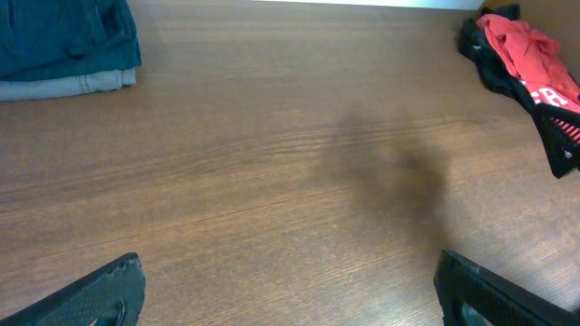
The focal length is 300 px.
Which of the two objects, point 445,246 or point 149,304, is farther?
point 445,246

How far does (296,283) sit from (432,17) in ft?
2.721

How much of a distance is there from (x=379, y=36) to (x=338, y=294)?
58.7 centimetres

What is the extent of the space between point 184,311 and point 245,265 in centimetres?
7.3

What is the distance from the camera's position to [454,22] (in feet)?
2.771

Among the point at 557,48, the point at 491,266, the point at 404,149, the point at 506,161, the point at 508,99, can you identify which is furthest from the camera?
the point at 557,48

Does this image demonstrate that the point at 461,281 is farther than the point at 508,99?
No

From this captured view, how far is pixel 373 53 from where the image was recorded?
2.114 feet

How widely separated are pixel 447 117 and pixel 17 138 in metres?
0.655

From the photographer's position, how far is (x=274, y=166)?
412mm

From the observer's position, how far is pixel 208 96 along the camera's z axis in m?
0.459

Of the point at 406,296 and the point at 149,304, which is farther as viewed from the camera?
the point at 406,296

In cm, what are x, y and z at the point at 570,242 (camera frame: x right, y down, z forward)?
(42.8, 12.2, 45.6)

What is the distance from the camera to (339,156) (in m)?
0.449

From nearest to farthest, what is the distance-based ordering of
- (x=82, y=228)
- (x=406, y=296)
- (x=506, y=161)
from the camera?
(x=82, y=228)
(x=406, y=296)
(x=506, y=161)

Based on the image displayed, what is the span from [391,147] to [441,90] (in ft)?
0.776

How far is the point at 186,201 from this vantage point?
0.354 metres

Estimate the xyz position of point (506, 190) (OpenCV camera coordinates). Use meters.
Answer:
(0.356, 0.045, 0.492)

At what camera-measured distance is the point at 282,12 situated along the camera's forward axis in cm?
65.4

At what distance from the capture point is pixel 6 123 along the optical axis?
358 millimetres

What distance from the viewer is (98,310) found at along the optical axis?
0.243 ft

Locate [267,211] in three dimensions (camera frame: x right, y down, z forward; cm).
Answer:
(-2.8, 6.0, 37.0)

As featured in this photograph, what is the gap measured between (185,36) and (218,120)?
204 mm
